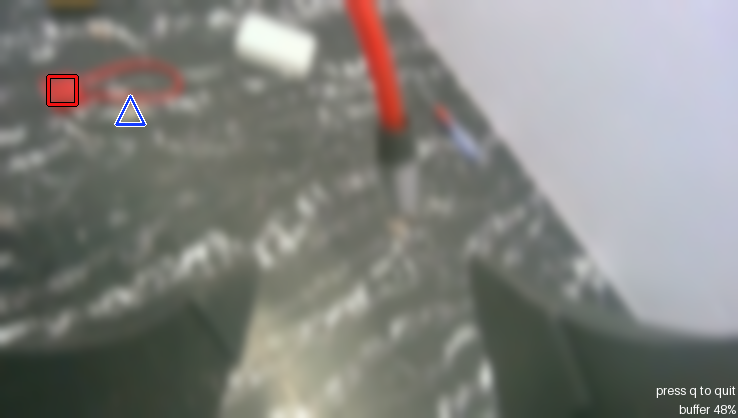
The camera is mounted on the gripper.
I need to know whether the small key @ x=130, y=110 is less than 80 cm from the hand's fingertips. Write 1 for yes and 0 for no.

1

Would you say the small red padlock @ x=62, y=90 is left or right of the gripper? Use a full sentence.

Compared with the jaws, the small red padlock @ x=62, y=90 is off to the left.

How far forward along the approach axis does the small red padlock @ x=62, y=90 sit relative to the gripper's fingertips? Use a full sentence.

For the fingertips to be even with the small red padlock @ x=62, y=90, the arm must advance 28.1 cm.

